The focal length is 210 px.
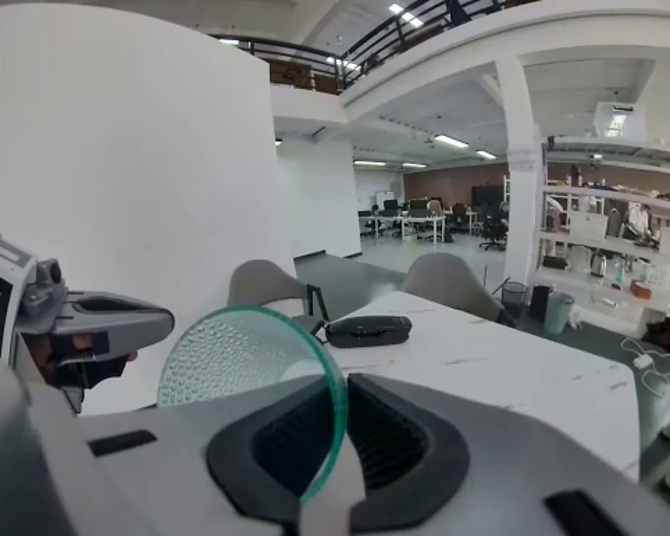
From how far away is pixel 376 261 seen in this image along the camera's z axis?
4.010 metres

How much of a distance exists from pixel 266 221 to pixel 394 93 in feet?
7.878

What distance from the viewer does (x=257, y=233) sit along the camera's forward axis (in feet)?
3.930

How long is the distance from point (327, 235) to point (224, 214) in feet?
11.725

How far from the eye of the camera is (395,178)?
17.893 feet

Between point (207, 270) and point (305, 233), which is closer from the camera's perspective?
point (207, 270)

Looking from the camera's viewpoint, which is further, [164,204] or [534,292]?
[534,292]

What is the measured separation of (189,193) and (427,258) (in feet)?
4.056

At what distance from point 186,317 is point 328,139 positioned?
447.2 cm

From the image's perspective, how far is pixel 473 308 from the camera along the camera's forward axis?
81.1 centimetres

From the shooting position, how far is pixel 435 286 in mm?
882

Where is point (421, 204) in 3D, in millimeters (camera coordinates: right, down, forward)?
(2283, -1680, 5145)

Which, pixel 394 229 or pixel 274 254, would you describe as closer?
pixel 274 254

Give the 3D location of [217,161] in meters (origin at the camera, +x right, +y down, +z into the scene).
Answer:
(-0.639, -0.578, 0.986)

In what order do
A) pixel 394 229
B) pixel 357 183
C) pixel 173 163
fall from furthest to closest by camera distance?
pixel 394 229, pixel 357 183, pixel 173 163

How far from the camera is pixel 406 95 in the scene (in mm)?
2047

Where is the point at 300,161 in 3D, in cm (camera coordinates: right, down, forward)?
(-69.6, -215.4, 395.6)

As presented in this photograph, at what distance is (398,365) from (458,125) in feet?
15.827

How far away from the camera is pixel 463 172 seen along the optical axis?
457.9cm

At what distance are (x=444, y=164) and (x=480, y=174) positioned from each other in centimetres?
97.4

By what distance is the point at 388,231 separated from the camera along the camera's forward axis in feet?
19.687

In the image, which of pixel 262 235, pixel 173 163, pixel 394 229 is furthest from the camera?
pixel 394 229

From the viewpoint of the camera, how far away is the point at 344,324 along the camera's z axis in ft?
1.500
